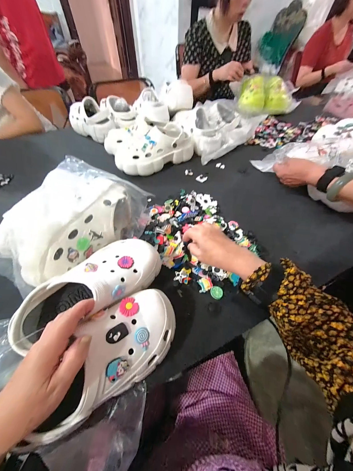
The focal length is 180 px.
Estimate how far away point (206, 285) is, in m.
0.370
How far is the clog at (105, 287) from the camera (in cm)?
29.9
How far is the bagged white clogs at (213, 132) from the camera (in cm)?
67.8
